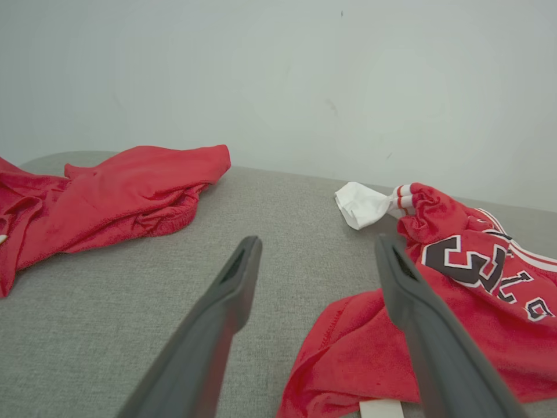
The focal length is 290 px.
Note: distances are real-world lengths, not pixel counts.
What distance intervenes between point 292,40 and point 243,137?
20.5cm

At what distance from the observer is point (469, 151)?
62.4 cm

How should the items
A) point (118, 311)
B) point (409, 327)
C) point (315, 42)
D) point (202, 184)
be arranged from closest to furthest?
1. point (409, 327)
2. point (118, 311)
3. point (202, 184)
4. point (315, 42)

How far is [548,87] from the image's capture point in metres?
0.55

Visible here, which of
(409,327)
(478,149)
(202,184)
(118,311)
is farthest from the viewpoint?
(478,149)

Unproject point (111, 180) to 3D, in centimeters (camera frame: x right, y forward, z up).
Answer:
(-14.3, 25.8, 2.4)

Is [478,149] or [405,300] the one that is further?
[478,149]

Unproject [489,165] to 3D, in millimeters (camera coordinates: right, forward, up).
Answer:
(519, 645, 106)

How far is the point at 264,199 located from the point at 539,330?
0.28 metres

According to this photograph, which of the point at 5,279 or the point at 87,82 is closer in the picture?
the point at 5,279

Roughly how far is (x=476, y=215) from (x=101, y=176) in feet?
1.10

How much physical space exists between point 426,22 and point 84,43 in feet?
2.02

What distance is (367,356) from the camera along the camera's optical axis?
0.17 metres

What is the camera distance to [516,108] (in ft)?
1.88

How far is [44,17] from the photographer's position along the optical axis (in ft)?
1.62

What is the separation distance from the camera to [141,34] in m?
0.51

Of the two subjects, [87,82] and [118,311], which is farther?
[87,82]

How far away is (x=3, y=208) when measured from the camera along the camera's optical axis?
232mm

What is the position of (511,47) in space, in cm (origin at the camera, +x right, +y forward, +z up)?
(46.8, 50.7, 32.6)

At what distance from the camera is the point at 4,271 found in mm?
200

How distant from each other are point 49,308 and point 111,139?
1.636ft

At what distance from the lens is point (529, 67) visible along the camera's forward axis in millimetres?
526

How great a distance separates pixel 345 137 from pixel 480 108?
0.31m
